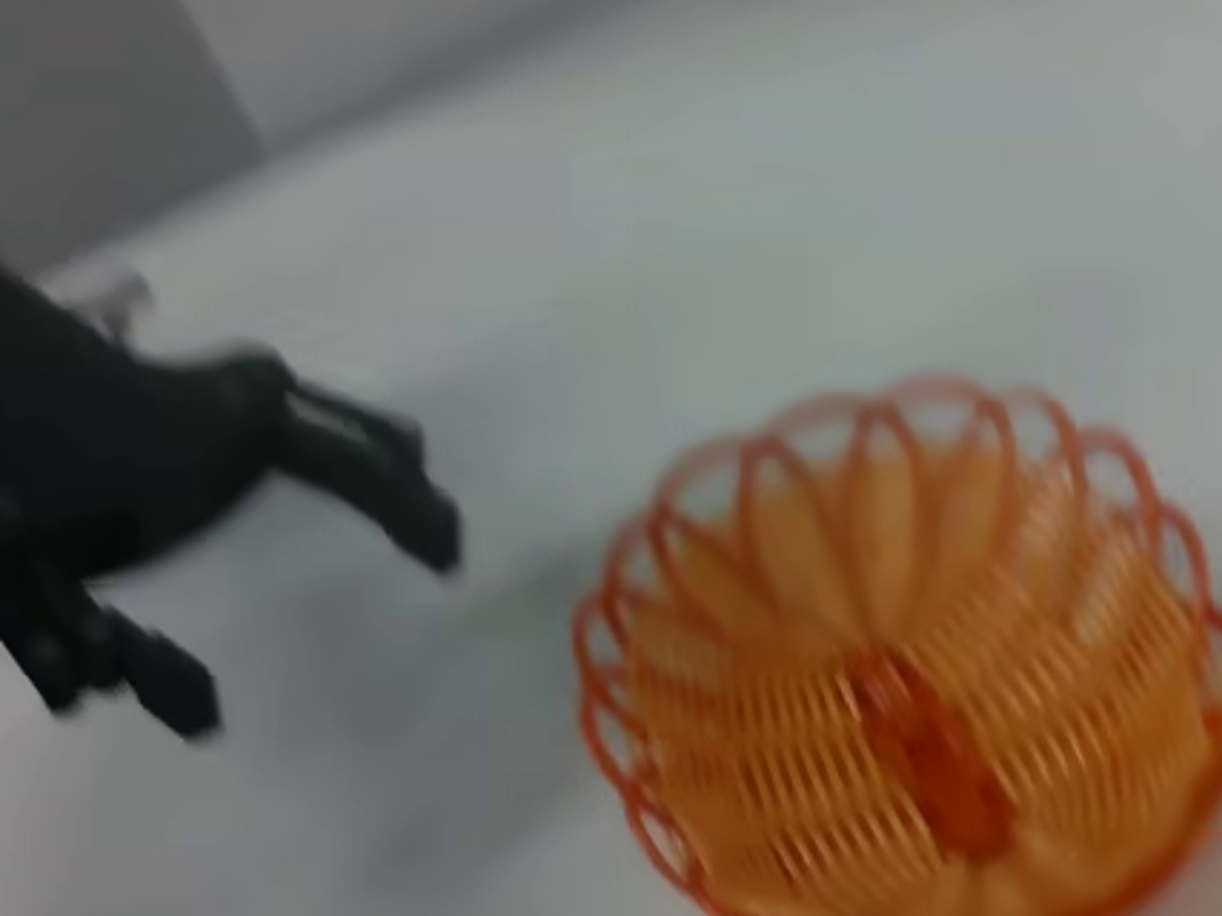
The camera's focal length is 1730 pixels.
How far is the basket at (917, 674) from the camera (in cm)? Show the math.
Physical span ≈ 13.9 cm
Opposite edges: (629, 809), (1202, 563)
Span in the image = √((1202 - 629)² + (809 - 563)²) = 624 px
Depth = focal length × physical span / span in the image = 1730 × 13.9 / 624 = 38.5 cm
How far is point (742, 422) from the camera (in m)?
0.51
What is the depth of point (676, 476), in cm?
49.9
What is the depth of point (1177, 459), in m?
0.43
